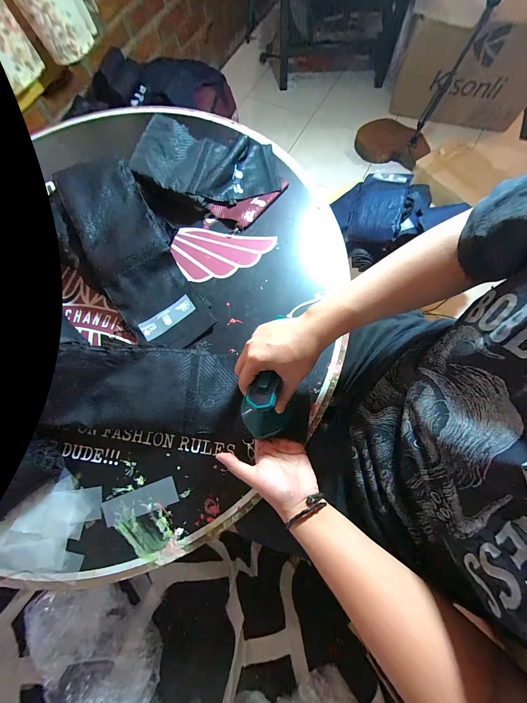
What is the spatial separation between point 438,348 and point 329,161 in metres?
1.339

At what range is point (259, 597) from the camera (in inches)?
24.65

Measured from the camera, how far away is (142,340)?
0.469 meters

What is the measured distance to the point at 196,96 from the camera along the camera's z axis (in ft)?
3.547

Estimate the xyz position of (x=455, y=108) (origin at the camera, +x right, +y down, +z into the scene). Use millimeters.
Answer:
(827, -1050, 1103)

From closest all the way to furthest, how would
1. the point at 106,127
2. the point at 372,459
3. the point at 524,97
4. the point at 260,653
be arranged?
the point at 372,459 < the point at 260,653 < the point at 106,127 < the point at 524,97

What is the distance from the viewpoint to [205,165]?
0.514 meters

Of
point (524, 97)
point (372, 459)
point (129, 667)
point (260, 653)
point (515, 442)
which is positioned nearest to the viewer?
point (515, 442)

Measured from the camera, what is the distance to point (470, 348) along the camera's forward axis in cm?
26.5

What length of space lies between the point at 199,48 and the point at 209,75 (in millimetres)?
525

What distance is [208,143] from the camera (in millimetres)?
532

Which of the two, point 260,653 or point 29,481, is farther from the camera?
point 260,653

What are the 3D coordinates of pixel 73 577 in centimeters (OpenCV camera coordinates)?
(-28.4, 33.8, 38.3)

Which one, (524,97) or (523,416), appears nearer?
(523,416)

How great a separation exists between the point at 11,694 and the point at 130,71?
1.796 metres

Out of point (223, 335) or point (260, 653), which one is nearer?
point (223, 335)

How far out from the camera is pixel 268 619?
0.600m

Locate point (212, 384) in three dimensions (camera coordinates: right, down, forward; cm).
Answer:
(-8.6, 5.7, 43.5)

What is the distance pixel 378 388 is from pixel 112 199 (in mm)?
588

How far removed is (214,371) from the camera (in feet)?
1.447

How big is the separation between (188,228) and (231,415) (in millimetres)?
391

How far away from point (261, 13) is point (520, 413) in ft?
7.253

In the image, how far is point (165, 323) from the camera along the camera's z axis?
18.67 inches
